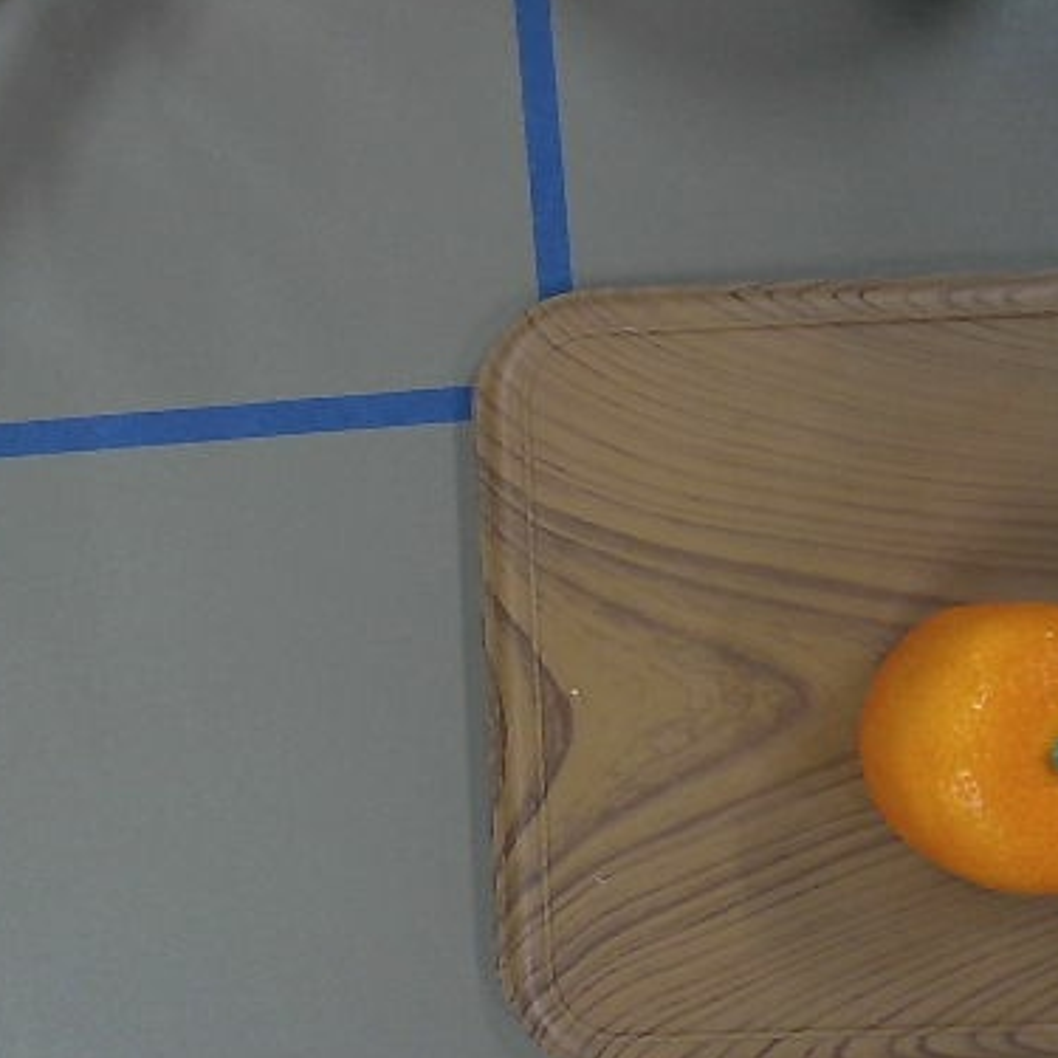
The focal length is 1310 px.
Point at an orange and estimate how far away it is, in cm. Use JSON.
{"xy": [1022, 746], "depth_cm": 30.5}
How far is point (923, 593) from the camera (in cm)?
35.8
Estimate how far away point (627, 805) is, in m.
0.36
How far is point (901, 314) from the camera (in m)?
0.36
